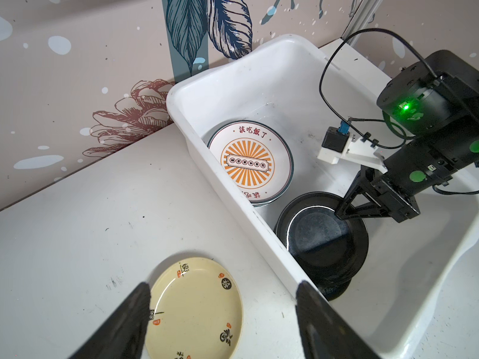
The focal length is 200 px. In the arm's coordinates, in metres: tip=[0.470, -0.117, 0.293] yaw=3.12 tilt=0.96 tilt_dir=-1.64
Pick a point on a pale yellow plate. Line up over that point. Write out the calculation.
Pale yellow plate: at (195, 323)
Going straight down, the gripper lands at: (208, 291)
Offset right in the image ≈ -0.019 m
Offset up in the image ≈ -0.042 m
Image right, in the arm's axes = (cos(yaw), sin(yaw)) = (cos(3.12), sin(3.12)) = (-1.000, 0.022)
Image up, in the arm's axes = (-sin(yaw), cos(yaw)) = (-0.022, -1.000)
Move = offset right * image right + offset up * image up = -0.019 * (-1.000, 0.022) + (-0.042) * (-0.022, -1.000) = (0.020, 0.042) m
Goal = tip + move = (0.470, -0.117) + (0.020, 0.042) = (0.490, -0.075) m
Distance to move = sqrt(0.020^2 + 0.042^2) = 0.047 m
Lined up before moving (within 0.02 m)? 0.047 >= 0.02, so no
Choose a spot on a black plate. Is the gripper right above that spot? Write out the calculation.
Black plate: at (326, 242)
Going straight down, the gripper lands at: (208, 291)
Offset right in the image ≈ 0.213 m
Offset up in the image ≈ 0.071 m
Image right, in the arm's axes = (cos(yaw), sin(yaw)) = (cos(3.12), sin(3.12)) = (-1.000, 0.022)
Image up, in the arm's axes = (-sin(yaw), cos(yaw)) = (-0.022, -1.000)
Move = offset right * image right + offset up * image up = 0.213 * (-1.000, 0.022) + 0.071 * (-0.022, -1.000) = (-0.215, -0.066) m
Goal = tip + move = (0.470, -0.117) + (-0.215, -0.066) = (0.255, -0.183) m
Distance to move = sqrt((-0.215)^2 + (-0.066)^2) = 0.225 m
Lined up (within 0.02 m)? 0.225 >= 0.02, so no
